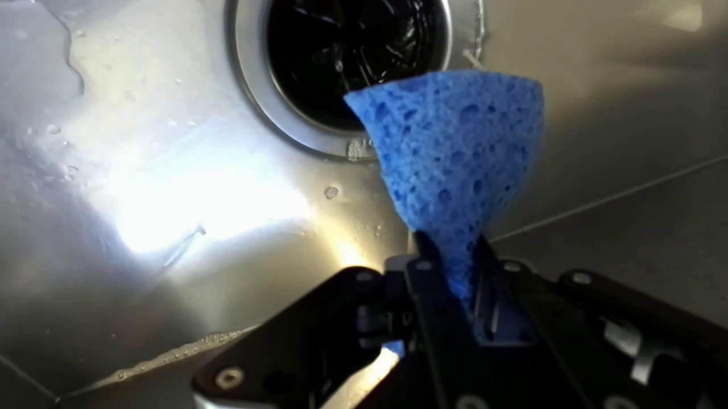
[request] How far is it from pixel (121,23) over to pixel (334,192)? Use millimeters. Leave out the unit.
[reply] 126
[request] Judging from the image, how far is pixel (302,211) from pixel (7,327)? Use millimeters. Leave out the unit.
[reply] 199
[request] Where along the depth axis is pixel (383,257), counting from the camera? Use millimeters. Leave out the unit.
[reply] 260
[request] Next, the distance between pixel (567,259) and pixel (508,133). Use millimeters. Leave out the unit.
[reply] 122
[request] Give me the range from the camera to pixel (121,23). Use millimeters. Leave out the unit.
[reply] 182
